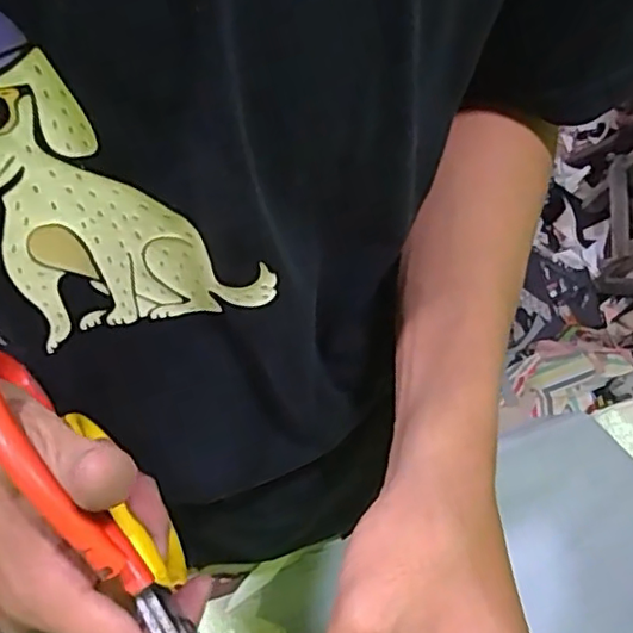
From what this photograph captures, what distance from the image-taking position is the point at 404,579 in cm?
22.5

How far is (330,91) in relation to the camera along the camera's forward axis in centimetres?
23.0

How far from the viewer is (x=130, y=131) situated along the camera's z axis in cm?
23.2

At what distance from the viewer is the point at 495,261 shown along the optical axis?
1.051 feet

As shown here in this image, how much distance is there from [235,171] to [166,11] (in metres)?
0.054

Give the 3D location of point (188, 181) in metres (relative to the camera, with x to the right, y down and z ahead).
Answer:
(-0.041, -0.044, 0.248)

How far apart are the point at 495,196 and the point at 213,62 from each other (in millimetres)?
170

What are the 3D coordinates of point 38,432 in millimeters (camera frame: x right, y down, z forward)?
(-94, 41, 253)

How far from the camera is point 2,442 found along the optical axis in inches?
9.64

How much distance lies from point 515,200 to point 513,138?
0.032 metres

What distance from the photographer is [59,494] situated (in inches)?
9.58

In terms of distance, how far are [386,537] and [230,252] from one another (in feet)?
0.384

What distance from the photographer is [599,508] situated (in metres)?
0.594

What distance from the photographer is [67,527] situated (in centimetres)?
24.4

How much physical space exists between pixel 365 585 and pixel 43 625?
0.382 feet

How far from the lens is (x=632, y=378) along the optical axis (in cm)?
129.1

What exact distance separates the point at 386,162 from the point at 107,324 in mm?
135

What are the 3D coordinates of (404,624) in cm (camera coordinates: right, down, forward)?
(2.9, 9.8, 21.9)
